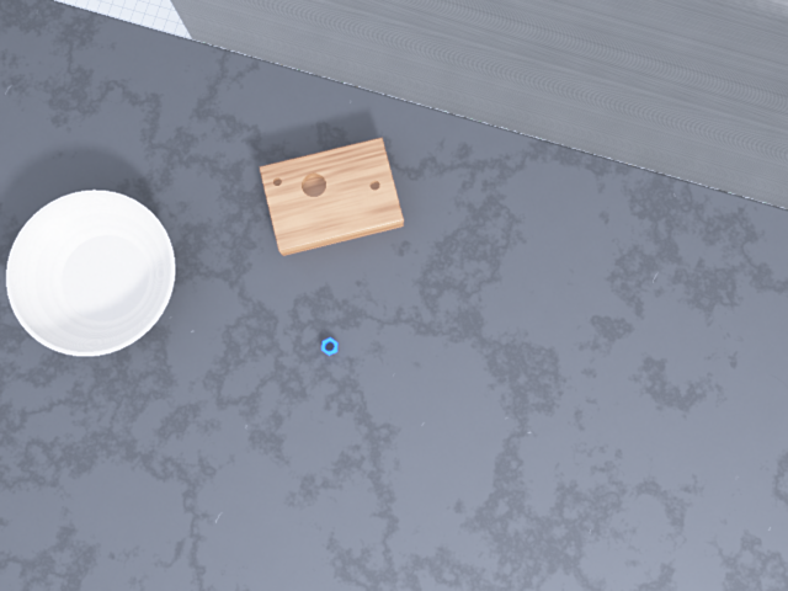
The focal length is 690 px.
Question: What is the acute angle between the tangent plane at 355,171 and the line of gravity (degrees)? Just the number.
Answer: 90

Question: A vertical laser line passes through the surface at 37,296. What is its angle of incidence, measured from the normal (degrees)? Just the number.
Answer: 41

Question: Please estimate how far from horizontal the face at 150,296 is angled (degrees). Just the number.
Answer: 35

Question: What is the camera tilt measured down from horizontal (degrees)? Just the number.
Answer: 82

